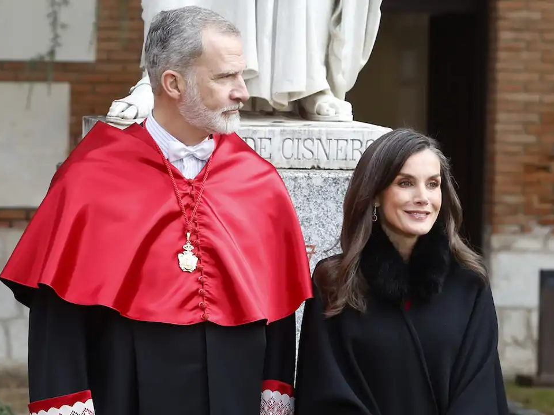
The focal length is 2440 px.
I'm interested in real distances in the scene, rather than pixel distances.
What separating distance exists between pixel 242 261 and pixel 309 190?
7.69 ft

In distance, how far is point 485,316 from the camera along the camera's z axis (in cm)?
582

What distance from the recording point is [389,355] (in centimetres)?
571

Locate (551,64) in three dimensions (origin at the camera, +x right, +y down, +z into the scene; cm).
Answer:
(190, -99, 1691)

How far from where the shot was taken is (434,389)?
5.73m

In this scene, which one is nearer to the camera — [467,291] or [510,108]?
[467,291]

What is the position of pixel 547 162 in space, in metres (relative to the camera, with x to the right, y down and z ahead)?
(1.89, -0.32, 17.08)

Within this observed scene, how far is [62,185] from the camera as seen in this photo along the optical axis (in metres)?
5.57

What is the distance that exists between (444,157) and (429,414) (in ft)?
2.40

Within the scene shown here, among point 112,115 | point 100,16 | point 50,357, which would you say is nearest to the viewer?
point 50,357

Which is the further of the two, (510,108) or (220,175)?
(510,108)

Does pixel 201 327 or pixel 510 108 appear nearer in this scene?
pixel 201 327

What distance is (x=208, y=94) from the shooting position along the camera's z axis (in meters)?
5.59

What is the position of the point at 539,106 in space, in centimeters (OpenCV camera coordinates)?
(182, -70, 1697)

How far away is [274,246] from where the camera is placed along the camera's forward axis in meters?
5.93

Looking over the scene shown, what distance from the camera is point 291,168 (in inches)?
327

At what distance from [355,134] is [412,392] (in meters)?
2.77

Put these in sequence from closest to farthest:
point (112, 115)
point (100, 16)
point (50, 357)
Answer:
point (50, 357)
point (112, 115)
point (100, 16)

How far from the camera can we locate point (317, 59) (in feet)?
29.3

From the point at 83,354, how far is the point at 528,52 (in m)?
11.7

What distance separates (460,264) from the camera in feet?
19.4

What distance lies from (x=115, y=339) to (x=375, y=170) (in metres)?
0.76

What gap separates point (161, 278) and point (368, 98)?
16.1 m
